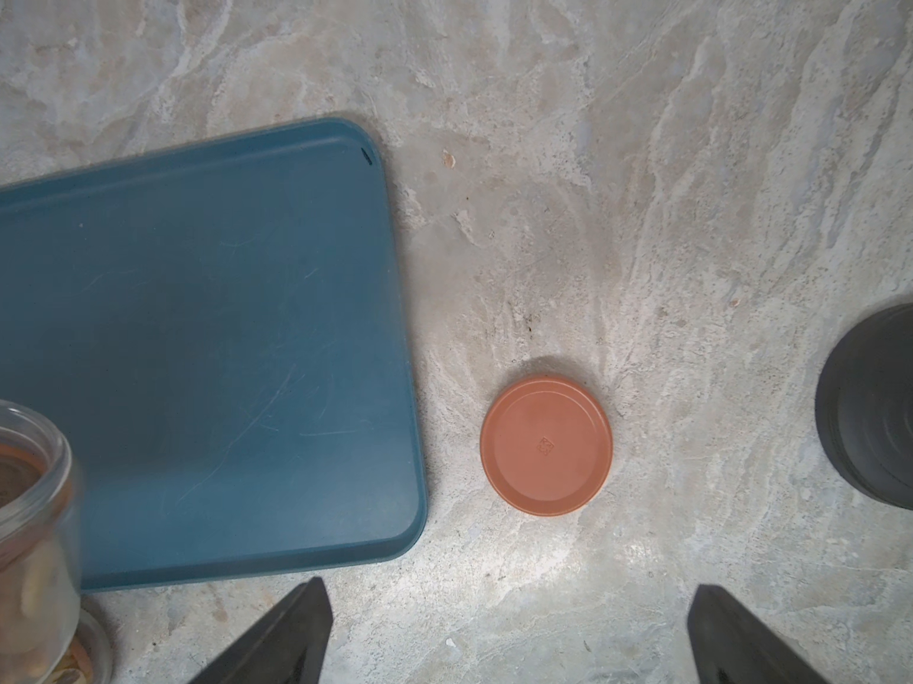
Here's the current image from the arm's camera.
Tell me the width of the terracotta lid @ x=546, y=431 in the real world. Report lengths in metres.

0.081

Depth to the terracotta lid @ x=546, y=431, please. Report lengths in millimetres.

245

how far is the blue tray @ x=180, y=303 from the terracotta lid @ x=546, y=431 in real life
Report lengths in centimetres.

26.6

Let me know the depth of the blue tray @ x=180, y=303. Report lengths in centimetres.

27.7

